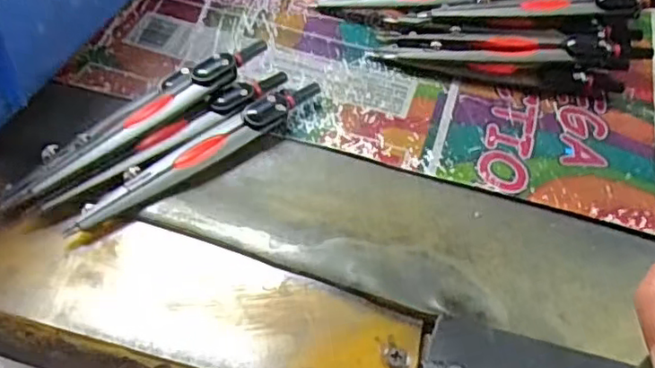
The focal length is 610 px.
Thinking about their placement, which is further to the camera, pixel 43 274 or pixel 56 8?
pixel 56 8

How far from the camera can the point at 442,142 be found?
0.292 m

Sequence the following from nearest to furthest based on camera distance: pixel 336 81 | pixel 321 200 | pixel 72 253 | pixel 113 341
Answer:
pixel 113 341 → pixel 72 253 → pixel 321 200 → pixel 336 81

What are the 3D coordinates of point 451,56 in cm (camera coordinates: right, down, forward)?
(6.6, -6.7, 32.3)

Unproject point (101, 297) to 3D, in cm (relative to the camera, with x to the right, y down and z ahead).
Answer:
(-8.4, 4.2, 22.7)

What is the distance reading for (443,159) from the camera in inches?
11.19

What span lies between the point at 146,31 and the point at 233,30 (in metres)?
0.046

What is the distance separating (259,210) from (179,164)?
4.0 centimetres

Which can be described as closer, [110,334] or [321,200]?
[110,334]

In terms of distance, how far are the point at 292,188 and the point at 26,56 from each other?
0.420 feet

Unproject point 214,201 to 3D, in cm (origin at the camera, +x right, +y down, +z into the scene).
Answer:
(-4.7, 0.7, 25.8)

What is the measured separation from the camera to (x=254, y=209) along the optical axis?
25.7 cm

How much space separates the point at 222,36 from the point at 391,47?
91 millimetres

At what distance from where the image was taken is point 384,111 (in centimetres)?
30.2

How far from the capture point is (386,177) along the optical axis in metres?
0.276

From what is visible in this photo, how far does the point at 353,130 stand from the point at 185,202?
8.7 cm

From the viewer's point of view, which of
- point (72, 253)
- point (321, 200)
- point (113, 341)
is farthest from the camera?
point (321, 200)

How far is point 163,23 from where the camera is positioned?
1.091ft

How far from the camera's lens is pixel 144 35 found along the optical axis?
32.6 centimetres

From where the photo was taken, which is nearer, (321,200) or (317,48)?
(321,200)

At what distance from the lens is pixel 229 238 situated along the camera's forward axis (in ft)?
0.804

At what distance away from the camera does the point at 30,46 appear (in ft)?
0.871

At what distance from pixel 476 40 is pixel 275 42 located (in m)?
0.107
